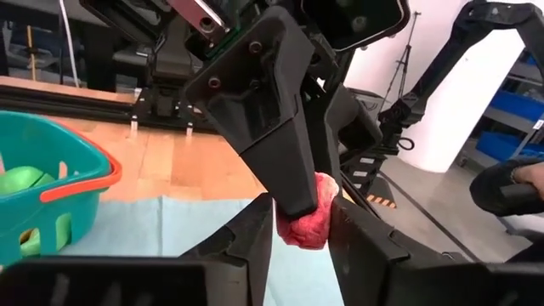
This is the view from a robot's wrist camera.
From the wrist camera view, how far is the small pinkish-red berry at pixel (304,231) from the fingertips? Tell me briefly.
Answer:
About 1.1 cm straight-line.
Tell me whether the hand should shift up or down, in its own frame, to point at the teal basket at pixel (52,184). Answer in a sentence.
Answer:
It's down.
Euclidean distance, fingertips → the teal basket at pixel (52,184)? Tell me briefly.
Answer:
Something like 21.6 cm.
